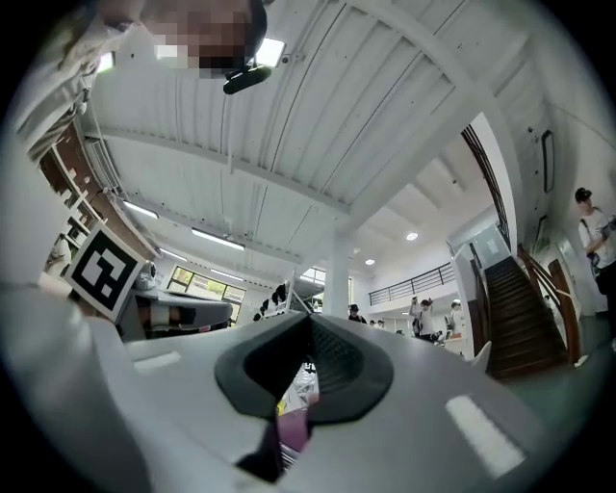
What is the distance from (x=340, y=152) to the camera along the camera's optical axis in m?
1.431

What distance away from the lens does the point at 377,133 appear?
1.183 meters

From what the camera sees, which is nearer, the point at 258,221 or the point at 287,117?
the point at 287,117

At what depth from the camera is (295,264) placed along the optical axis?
11.281 ft

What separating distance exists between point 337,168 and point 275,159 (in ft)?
2.454

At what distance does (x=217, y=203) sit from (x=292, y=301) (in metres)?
2.145

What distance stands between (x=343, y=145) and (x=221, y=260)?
15.263 feet

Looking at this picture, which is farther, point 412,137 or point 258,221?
point 258,221

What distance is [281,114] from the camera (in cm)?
114.3

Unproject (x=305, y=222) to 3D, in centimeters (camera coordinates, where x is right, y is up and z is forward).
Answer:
(-12.1, 33.1, 247.5)

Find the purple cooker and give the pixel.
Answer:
[291,429]

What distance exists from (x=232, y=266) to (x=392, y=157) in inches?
192.46

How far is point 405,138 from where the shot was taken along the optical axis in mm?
1144

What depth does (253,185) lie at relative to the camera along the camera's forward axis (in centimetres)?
192.9

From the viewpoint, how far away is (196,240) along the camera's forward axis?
3.521 m

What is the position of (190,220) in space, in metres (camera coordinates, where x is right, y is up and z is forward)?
(-2.824, 0.508, 2.729)

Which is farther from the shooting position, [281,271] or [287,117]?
[281,271]

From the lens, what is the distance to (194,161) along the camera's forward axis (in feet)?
5.256
